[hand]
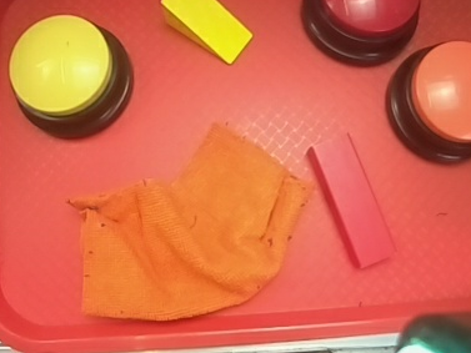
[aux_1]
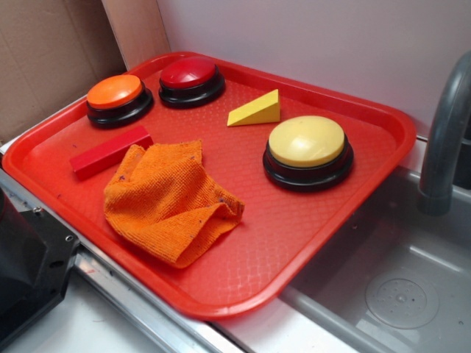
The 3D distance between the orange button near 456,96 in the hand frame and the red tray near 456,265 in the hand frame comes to 12 cm.
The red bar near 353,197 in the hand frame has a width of 3 cm.
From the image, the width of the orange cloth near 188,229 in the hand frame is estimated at 10 cm.
